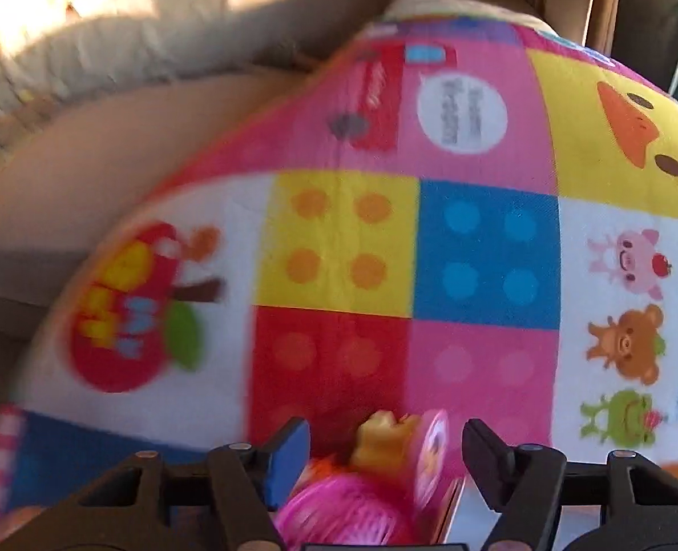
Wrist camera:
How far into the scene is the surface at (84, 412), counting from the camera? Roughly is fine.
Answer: 254 millimeters
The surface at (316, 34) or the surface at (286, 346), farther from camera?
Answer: the surface at (316, 34)
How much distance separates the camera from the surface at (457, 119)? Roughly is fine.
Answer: 295 millimeters
